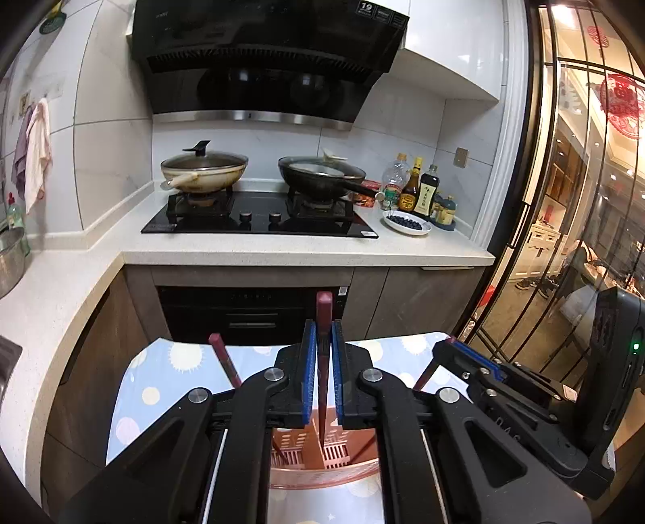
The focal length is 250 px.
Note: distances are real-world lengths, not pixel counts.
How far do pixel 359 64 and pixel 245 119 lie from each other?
0.52 m

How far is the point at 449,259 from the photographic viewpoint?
788mm

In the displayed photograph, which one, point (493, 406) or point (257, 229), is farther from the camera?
point (257, 229)

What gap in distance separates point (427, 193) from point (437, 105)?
0.58 metres

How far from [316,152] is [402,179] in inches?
17.03

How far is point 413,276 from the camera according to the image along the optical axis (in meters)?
0.80

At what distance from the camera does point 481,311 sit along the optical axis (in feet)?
3.25

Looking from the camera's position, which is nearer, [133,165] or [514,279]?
[133,165]

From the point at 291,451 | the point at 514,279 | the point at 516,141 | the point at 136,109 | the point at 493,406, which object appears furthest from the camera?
the point at 514,279

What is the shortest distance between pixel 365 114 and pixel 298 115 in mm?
334

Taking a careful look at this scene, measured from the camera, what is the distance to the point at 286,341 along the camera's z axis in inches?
32.73

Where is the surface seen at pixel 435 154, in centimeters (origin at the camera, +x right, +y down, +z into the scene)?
(62.5, -59.7, 119.2)

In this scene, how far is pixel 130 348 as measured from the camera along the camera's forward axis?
54.0 centimetres

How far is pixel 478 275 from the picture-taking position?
91.0cm

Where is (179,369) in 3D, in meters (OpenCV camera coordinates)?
(-0.240, 0.180, 0.334)

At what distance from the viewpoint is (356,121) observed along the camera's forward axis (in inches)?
40.50

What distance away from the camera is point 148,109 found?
0.70 metres
